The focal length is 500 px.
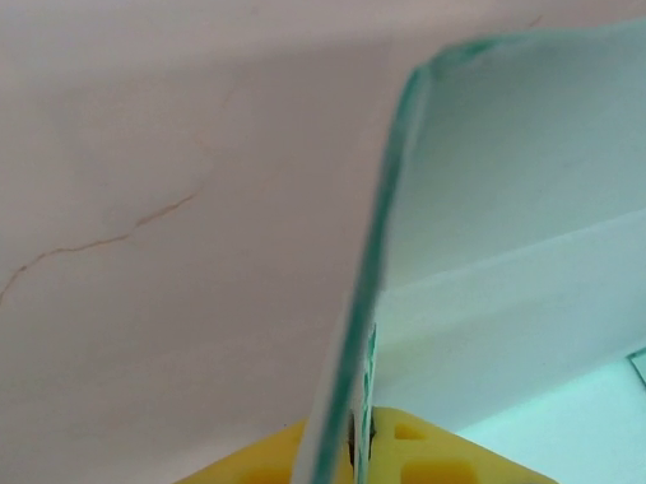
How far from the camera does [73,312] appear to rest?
0.618 feet

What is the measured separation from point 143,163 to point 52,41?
0.075 metres

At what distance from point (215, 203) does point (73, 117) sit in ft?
0.235

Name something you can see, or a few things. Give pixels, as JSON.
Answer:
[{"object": "wall", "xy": [385, 263]}]

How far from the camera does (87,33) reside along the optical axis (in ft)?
0.780

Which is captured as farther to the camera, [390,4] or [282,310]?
[390,4]

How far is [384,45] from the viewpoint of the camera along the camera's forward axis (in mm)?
265

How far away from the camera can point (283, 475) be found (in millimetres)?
72

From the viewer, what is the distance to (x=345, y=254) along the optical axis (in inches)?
8.44

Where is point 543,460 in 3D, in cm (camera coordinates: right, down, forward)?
(8.7, 8.7, 19.1)

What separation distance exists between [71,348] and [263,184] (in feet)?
0.320

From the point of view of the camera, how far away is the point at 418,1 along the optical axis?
0.925ft

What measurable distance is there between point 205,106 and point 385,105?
0.283ft

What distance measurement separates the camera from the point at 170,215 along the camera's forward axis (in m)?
0.209

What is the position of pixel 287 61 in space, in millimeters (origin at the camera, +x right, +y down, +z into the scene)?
(-17, -89, 250)

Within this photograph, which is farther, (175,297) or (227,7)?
(227,7)

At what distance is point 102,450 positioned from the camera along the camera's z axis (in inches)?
6.77

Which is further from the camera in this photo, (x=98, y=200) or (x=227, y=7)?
(x=227, y=7)
